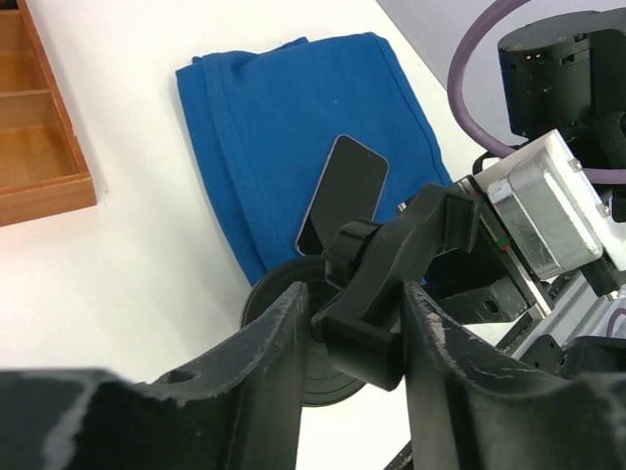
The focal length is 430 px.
How far do you reckon point 155,121 is from point 62,322, in cm? -> 21.1 cm
Find the real distance, not the image one, between point 411,325 and point 77,279. Report lengths in cm. -> 34.5 cm
Determine whether point 143,39 is positioned at a distance of less than 20 cm from the camera. Return a boolean. -> false
Depth of point 62,322 from the viewer, in cm? -> 36.2 cm
How far is point 77,279 from where the picture was taken, in cm? -> 37.8 cm
How far from the camera would you say point 411,325 is, in cm? -> 11.1 cm
